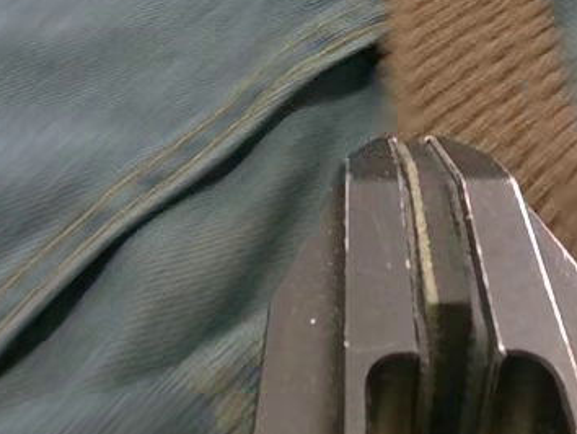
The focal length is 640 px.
The belt at (478, 44) and the spot at pixel (110, 53) are 8.9 centimetres apart.
As the crow flies, the spot at pixel (458, 59) to the spot at pixel (356, 349) is 7.3 centimetres.
The estimated depth of the spot at pixel (225, 118) from the camera is 13.8 centimetres.
Of the spot at pixel (458, 59) and the spot at pixel (318, 113), the one with the larger depth is the spot at pixel (318, 113).
Measured in 3D, the distance from the spot at pixel (318, 113) to the spot at pixel (540, 167) is 5.2 centimetres.
